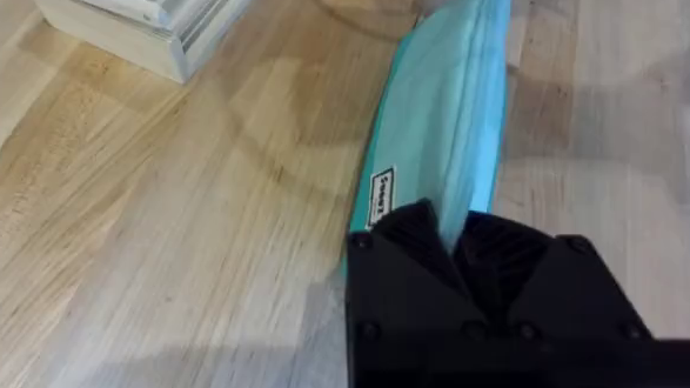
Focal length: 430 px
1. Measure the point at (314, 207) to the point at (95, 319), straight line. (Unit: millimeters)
approximately 142 mm
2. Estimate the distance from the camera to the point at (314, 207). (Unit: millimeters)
approximately 282 mm
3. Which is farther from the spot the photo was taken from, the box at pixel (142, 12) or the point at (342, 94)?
the point at (342, 94)
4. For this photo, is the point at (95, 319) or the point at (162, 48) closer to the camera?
the point at (95, 319)
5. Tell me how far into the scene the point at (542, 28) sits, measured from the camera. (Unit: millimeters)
approximately 372 mm
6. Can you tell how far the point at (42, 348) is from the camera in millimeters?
approximately 231 mm
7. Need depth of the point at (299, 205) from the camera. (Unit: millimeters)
approximately 281 mm
